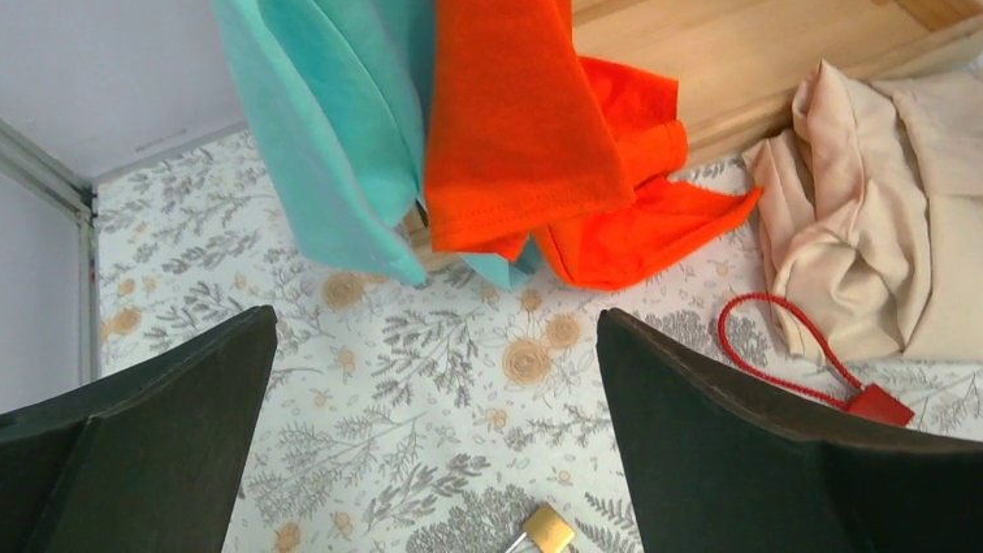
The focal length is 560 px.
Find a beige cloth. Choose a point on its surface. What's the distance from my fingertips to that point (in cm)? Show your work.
Where the fingertips would meet: at (436, 317), depth ~ 14.9 cm
Beige cloth: at (873, 176), depth ~ 40.9 cm
Forward = object depth - fingertip depth = 40.9 - 14.9 = 26.0 cm
Right of the fingertips ~ 31.9 cm
Down from the fingertips ~ -7.1 cm
Distance = sqrt(forward**2 + right**2 + down**2) = sqrt(26.0**2 + 31.9**2 + (-7.1)**2) = 41.8 cm
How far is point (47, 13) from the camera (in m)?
0.489
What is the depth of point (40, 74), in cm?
53.2
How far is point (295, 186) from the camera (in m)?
0.218
